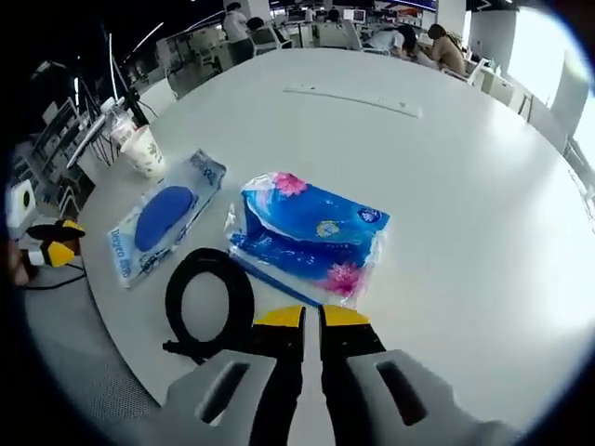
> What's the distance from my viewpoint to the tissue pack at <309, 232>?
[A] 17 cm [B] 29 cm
A
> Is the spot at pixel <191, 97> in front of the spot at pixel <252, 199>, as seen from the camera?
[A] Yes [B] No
B
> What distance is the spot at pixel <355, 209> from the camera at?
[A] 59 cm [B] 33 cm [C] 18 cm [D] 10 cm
C
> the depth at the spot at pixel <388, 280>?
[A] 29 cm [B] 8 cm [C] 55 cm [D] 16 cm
D
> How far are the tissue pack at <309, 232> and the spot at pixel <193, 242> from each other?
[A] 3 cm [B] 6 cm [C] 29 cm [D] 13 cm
D
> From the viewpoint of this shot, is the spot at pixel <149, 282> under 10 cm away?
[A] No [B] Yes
A
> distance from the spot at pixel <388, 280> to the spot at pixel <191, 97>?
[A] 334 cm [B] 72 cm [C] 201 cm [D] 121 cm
B
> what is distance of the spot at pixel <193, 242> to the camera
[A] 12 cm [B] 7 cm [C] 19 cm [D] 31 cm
C
